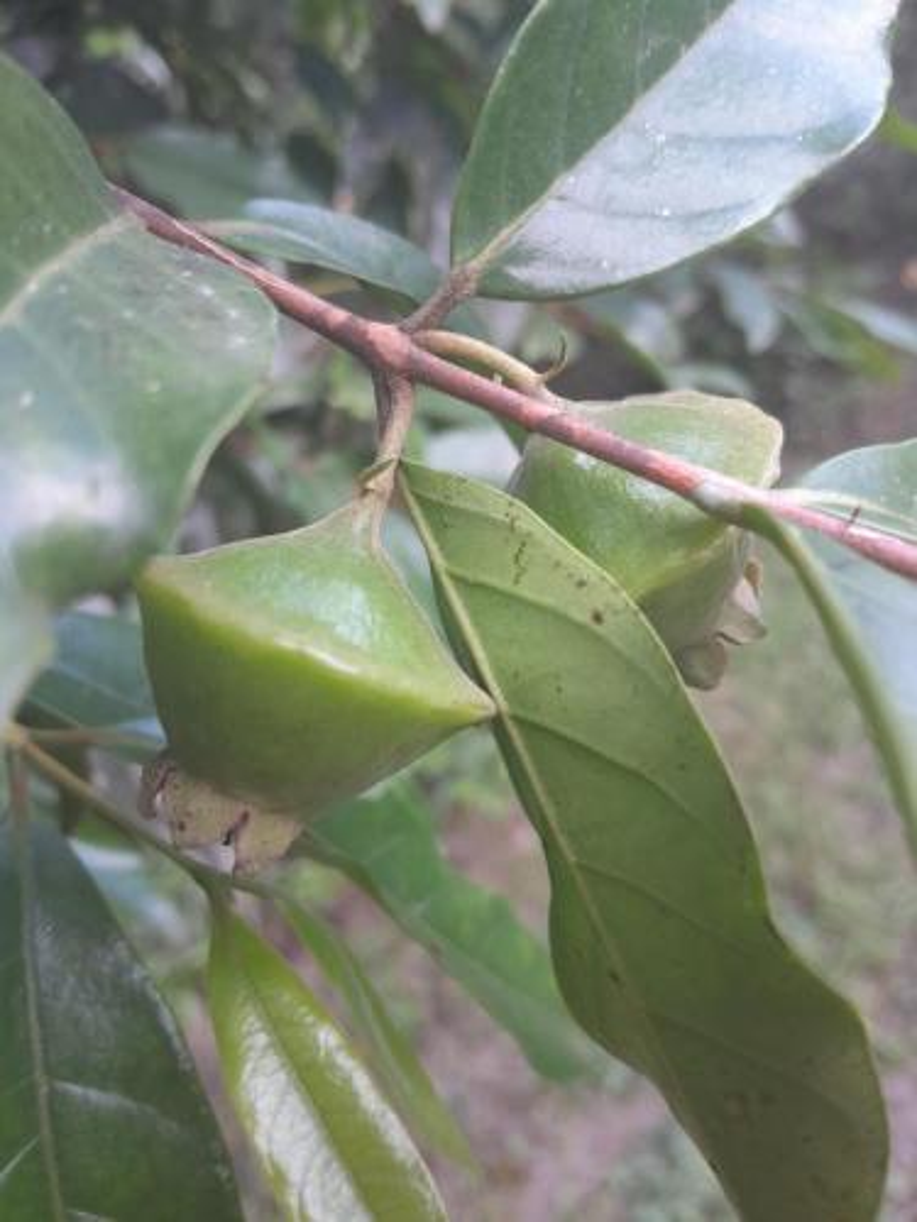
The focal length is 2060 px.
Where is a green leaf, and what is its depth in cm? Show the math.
Pixel: (453, 920)
Endpoints: (348, 805), (585, 1069)
Span in pixels = sqrt((585 - 348)**2 + (1069 - 805)**2) = 355 px
Physical span ~ 6.1 cm
Depth = focal length * physical span / span in pixels = 2060 * 6.1 / 355 = 35.4 cm
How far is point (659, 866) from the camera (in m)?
0.232
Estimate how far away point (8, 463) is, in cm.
18.8
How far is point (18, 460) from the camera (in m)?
0.188
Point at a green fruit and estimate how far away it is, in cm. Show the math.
Pixel: (297, 665)
Endpoints: (143, 621), (482, 719)
Span in pixels = sqrt((482 - 143)**2 + (719 - 621)**2) = 353 px
Physical span ~ 3.8 cm
Depth = focal length * physical span / span in pixels = 2060 * 3.8 / 353 = 22.2 cm
